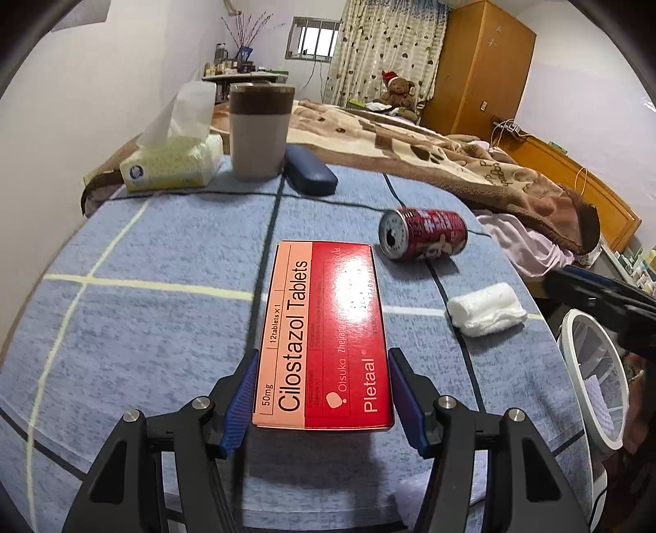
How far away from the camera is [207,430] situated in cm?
6.3

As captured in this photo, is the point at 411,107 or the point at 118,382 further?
the point at 411,107

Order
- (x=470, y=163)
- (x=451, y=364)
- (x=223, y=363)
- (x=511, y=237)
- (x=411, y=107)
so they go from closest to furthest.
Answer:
(x=223, y=363)
(x=451, y=364)
(x=511, y=237)
(x=470, y=163)
(x=411, y=107)

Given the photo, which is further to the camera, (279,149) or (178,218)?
(279,149)

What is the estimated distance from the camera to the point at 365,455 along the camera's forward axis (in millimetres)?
118

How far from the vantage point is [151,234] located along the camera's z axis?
20.9cm

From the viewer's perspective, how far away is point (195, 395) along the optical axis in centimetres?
12.4

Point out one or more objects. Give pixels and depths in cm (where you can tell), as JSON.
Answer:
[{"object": "brown-and-grey cup", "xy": [258, 131], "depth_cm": 26.4}, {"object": "dark glasses case", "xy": [310, 172]}, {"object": "tissue box", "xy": [172, 168], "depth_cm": 25.1}]

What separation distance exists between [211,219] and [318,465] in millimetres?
238

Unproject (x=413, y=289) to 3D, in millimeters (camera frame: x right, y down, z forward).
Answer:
(79, 2, 216)

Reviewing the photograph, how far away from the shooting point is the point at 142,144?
23.3cm

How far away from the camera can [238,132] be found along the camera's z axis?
0.861 ft

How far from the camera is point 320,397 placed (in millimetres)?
97

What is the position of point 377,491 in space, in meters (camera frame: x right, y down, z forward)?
(0.029, 0.111, 0.103)

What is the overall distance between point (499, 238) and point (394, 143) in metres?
0.501

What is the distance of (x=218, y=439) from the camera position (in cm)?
6.0

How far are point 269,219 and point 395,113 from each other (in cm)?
237.6

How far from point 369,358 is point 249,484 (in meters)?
0.092
